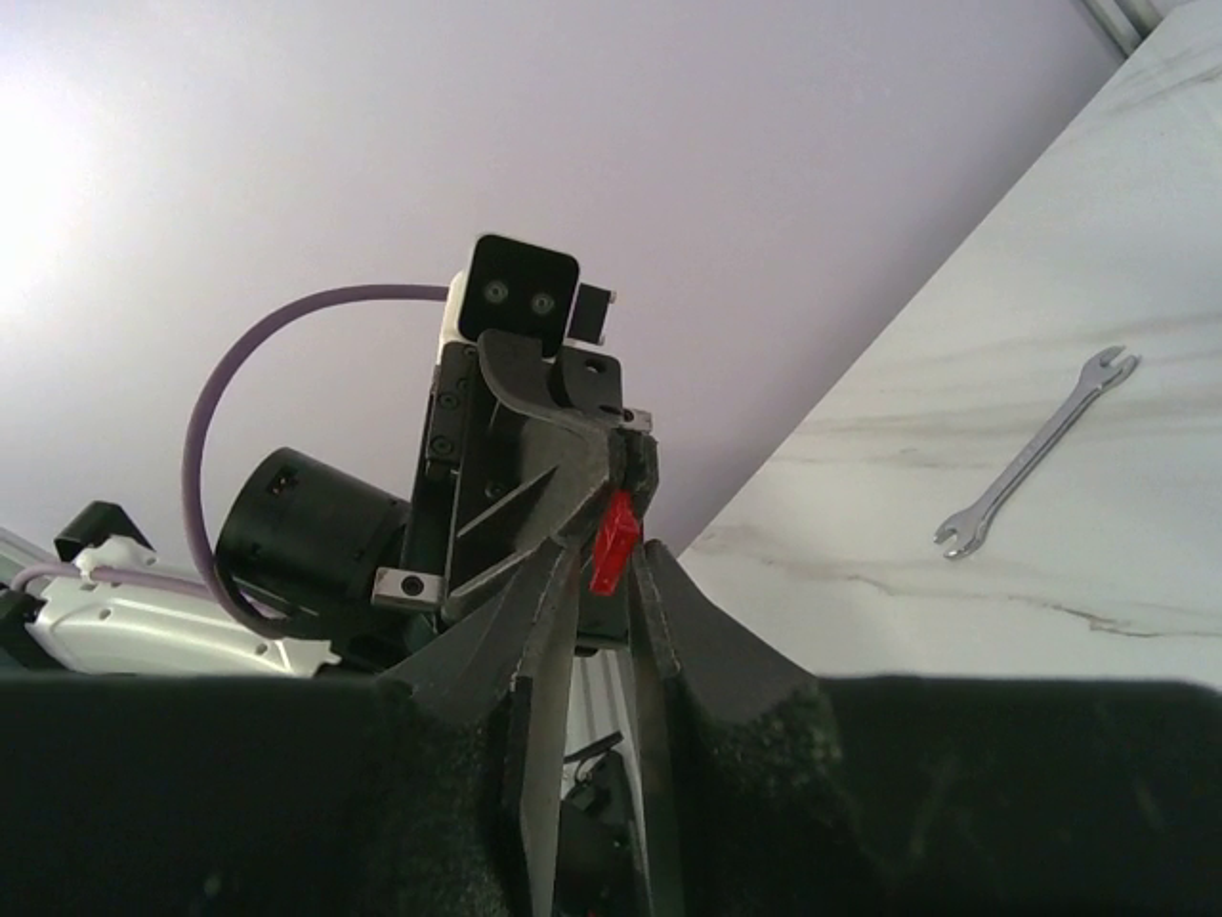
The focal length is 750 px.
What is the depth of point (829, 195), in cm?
67.6
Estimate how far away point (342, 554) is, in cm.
27.8
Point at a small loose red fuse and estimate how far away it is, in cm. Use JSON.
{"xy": [613, 539], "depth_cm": 14.2}
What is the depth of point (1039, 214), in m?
0.593
